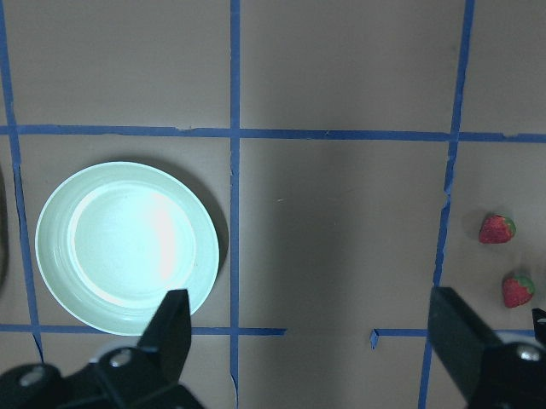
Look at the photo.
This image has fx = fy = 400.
> Of the two upright gridlines in a rule-of-thirds overlay, which one, right or left, is closer to the red strawberry at column 497, row 230?
right
> Would the left arm have the shorter reach to the red strawberry at column 497, row 230, if arms stood at the photo's left and right edges?
no
